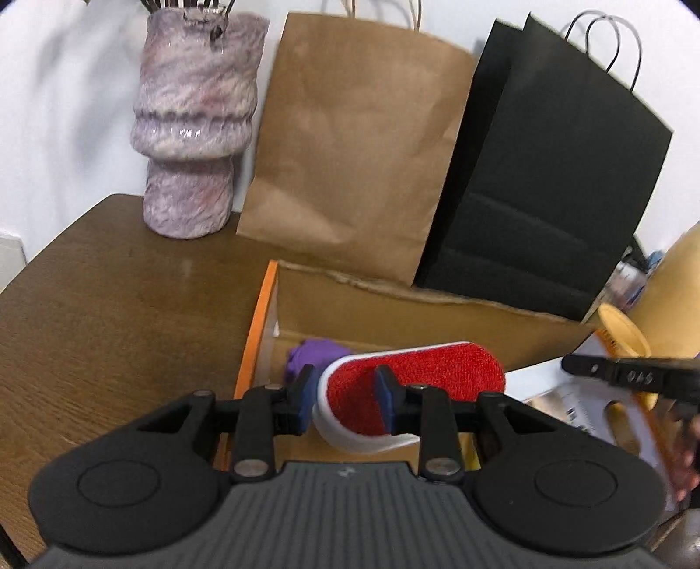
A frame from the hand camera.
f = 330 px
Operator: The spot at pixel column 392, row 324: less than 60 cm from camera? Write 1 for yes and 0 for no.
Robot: 1
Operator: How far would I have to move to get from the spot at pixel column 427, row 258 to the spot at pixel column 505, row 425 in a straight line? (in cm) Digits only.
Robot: 29
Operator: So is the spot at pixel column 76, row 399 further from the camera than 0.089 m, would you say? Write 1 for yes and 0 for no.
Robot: 1
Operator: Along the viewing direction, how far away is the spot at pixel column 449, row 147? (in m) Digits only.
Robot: 0.30
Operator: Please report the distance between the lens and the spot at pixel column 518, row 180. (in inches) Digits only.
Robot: 11
